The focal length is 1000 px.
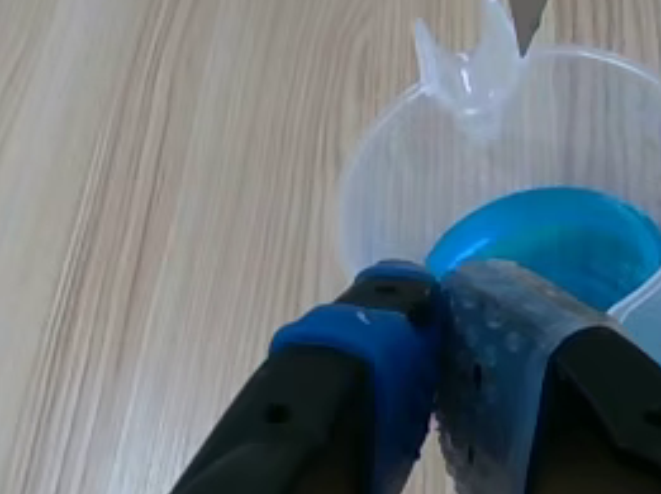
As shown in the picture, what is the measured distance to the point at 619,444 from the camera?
74mm

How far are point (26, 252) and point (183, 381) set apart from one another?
108 millimetres

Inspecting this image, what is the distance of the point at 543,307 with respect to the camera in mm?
95

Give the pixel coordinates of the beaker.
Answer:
(538, 201)

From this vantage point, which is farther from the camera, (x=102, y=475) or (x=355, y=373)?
(x=102, y=475)

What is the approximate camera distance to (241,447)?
7.5 cm

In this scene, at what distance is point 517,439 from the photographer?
3.65 inches

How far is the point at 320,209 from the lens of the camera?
1.244 feet

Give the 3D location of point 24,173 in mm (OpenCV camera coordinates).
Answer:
(-136, -32, 446)

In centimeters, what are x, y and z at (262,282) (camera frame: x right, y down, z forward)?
(-2.5, 1.4, 36.6)

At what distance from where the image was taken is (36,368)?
375 millimetres

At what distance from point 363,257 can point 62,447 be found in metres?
0.156

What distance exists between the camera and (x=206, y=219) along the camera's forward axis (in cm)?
39.4

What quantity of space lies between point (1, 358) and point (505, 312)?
12.72 inches

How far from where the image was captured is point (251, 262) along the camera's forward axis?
14.71 inches

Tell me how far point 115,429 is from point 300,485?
28.9 centimetres

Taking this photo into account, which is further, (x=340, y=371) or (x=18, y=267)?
(x=18, y=267)
